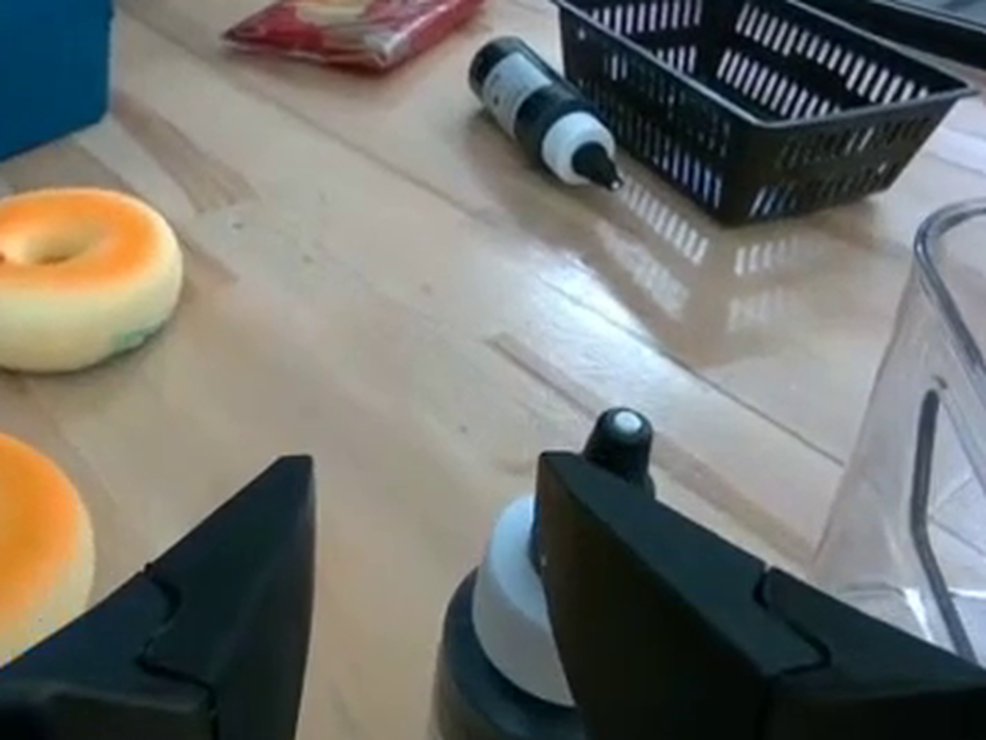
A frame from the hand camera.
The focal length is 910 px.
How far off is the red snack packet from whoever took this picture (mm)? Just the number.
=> 505
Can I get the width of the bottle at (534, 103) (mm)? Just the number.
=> 33
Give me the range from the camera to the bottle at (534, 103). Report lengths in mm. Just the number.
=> 392
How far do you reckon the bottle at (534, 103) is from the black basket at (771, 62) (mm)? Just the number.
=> 139
